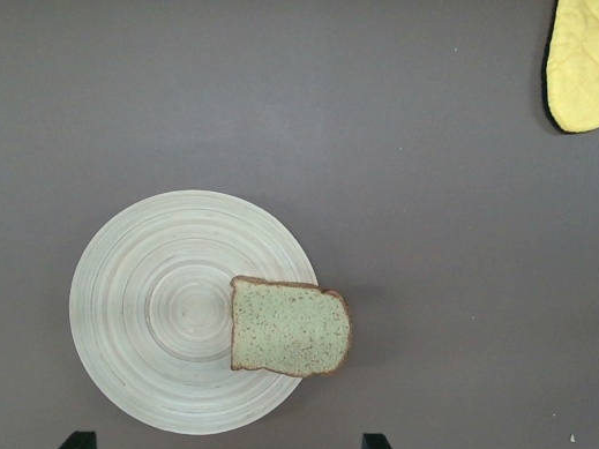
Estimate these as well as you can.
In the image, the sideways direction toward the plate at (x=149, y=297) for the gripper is left.
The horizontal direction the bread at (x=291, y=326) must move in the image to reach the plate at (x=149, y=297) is left.
